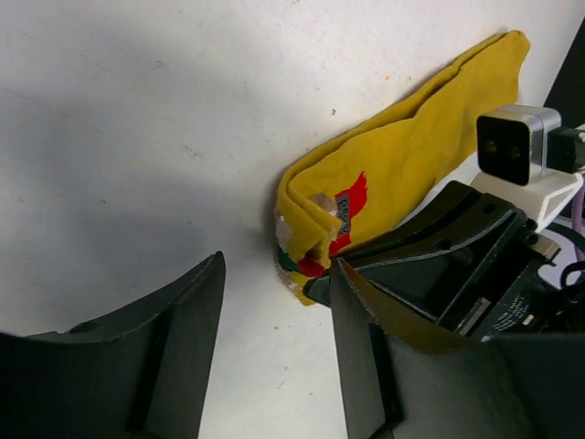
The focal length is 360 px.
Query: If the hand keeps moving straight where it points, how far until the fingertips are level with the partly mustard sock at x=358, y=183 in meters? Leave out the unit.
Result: 0.061
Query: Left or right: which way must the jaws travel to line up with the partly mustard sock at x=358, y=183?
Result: right
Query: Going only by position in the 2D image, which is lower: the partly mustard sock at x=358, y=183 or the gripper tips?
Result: the gripper tips
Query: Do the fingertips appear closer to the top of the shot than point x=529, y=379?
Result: yes
